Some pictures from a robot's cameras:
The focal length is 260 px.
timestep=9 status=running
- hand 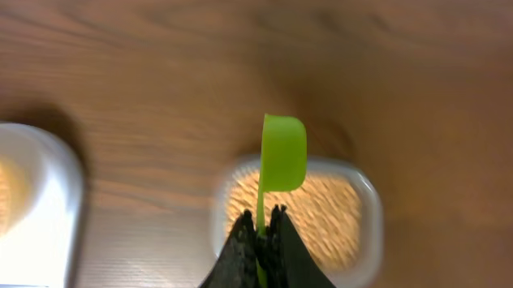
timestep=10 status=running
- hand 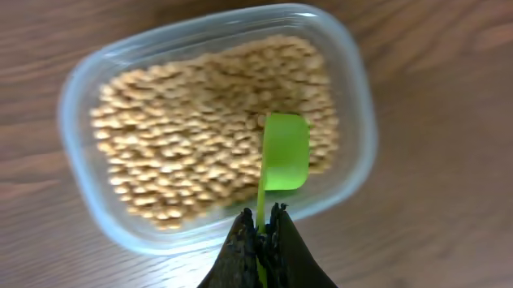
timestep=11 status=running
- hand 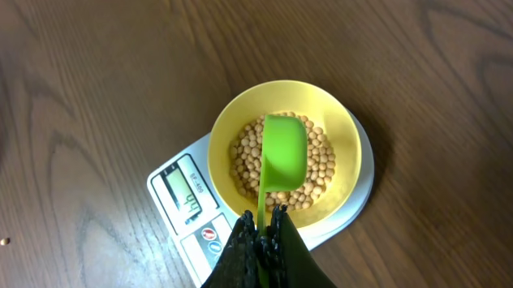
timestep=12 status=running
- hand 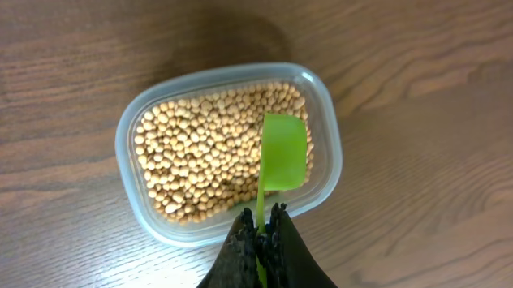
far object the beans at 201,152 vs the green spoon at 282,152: The beans.
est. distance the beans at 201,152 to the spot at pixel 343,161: 0.171 m.
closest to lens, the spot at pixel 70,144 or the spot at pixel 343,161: The spot at pixel 70,144.
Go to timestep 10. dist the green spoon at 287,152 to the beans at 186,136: 0.063 m.
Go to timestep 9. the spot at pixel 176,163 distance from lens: 0.315 m.
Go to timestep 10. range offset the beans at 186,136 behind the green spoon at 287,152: 0.028 m.
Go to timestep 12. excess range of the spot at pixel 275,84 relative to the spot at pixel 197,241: 0.032 m.
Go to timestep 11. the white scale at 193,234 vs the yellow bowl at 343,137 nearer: The yellow bowl.
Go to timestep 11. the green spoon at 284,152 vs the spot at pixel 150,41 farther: The spot at pixel 150,41.
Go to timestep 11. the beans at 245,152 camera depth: 0.237 m.
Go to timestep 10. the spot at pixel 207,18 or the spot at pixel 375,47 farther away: The spot at pixel 375,47.
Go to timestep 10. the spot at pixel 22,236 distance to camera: 0.197 m.
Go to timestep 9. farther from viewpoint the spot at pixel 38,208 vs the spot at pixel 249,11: The spot at pixel 249,11.
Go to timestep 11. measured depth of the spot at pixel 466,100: 0.274 m.
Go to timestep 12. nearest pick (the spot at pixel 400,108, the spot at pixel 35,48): The spot at pixel 35,48.
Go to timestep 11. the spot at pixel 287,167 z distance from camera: 0.123 m.
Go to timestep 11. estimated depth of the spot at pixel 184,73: 0.327 m.
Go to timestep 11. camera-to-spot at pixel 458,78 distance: 0.280 m.
